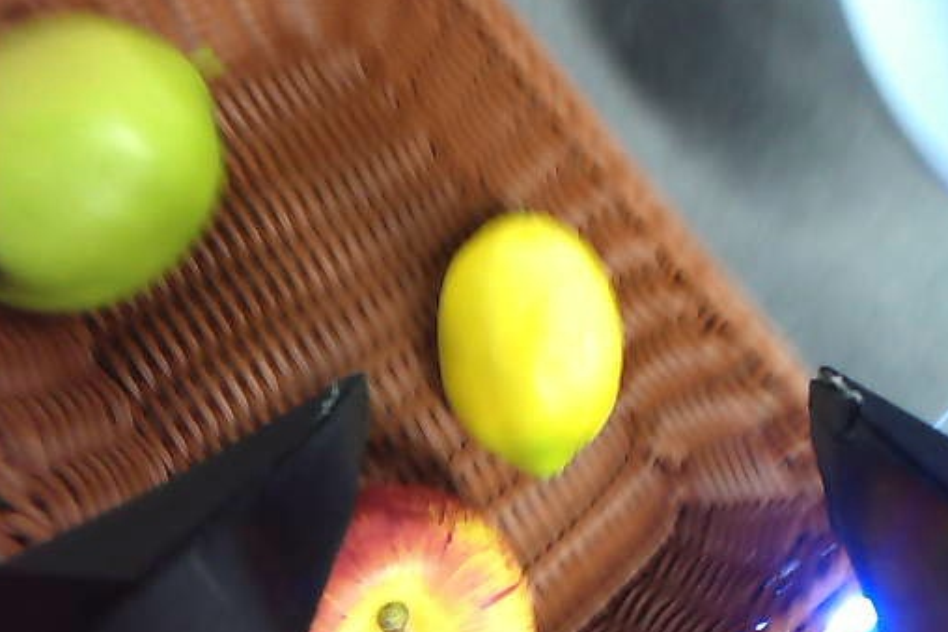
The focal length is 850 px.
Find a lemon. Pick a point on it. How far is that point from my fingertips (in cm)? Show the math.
Where the fingertips would meet: pixel (592, 399), depth ~ 13.3 cm
Lemon: pixel (532, 336), depth ~ 24.3 cm
Ahead = object depth - fingertip depth = 24.3 - 13.3 = 11.0 cm
Right of the fingertips ~ -1.7 cm
Down from the fingertips ~ 0.4 cm
Total distance = sqrt(ahead**2 + right**2 + down**2) = sqrt(11.0**2 + (-1.7)**2 + 0.4**2) = 11.1 cm
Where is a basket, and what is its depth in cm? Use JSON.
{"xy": [392, 151], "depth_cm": 31.2}
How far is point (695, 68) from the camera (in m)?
0.377
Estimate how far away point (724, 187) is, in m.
0.360
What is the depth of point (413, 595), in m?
0.204
